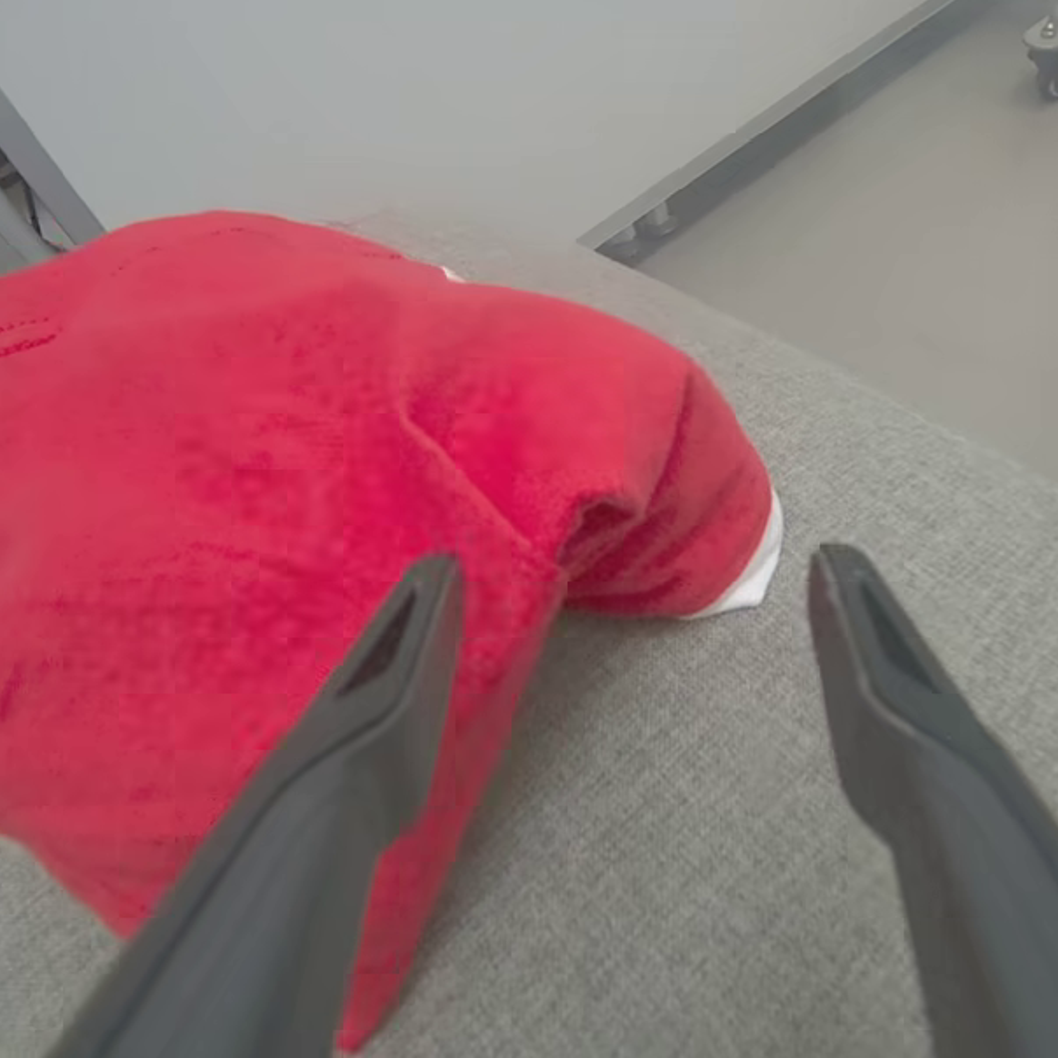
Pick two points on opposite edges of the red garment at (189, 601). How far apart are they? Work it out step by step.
Actual size ~ 10.1 cm
Opposite edges: (4, 833), (447, 280)
Size in pixels = sqrt((447 - 4)**2 + (833 - 280)**2) = 709 px
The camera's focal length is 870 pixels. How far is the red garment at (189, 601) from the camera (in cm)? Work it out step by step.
Depth = focal length * actual size / size in pixels = 870 * 10.1 / 709 = 12.4 cm
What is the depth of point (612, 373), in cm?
12.5
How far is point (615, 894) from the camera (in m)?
0.135
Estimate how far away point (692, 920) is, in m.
0.131
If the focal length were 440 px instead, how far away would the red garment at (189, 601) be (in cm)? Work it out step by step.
Depth = focal length * actual size / size in pixels = 440 * 10.1 / 709 = 6.3 cm
